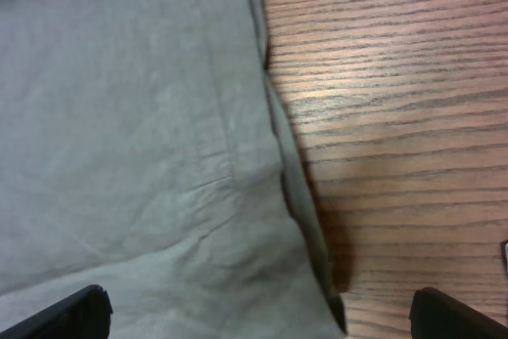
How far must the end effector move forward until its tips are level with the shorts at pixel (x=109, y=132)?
147 millimeters
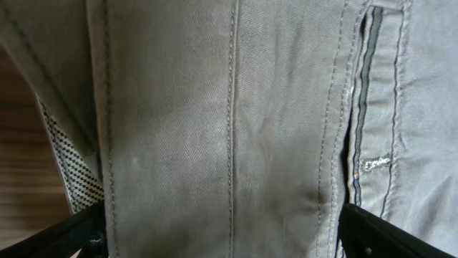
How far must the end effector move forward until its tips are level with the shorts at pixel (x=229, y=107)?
16 millimeters
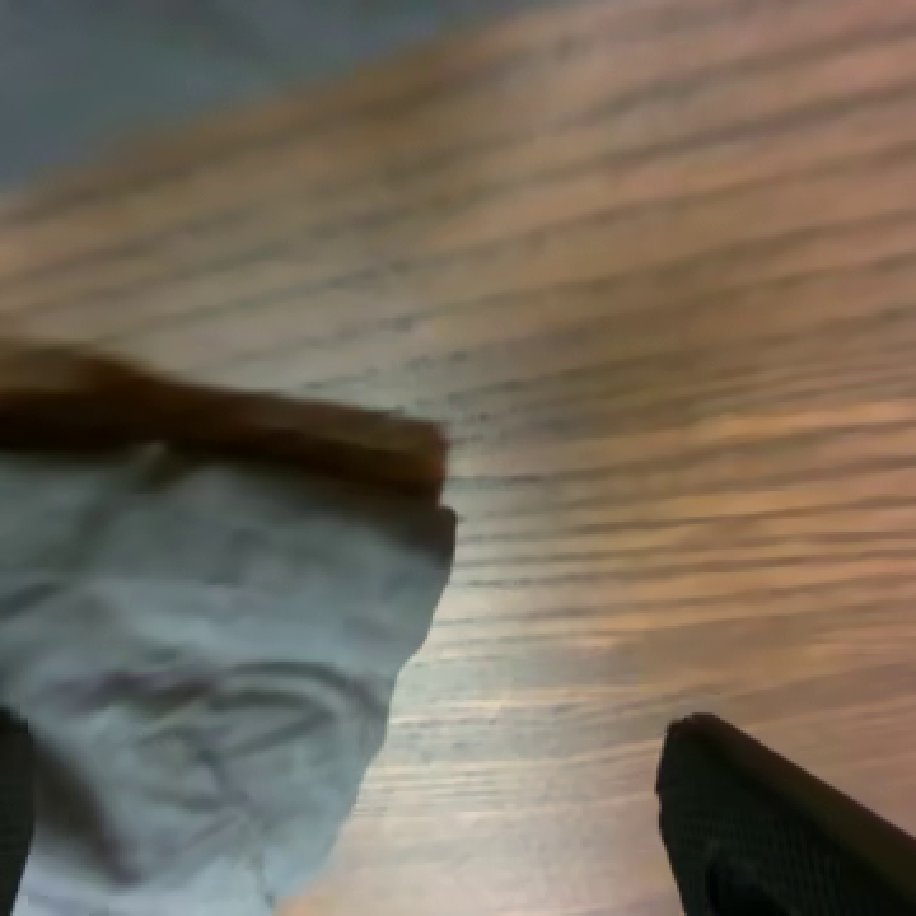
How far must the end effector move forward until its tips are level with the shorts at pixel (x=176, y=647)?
61 millimeters
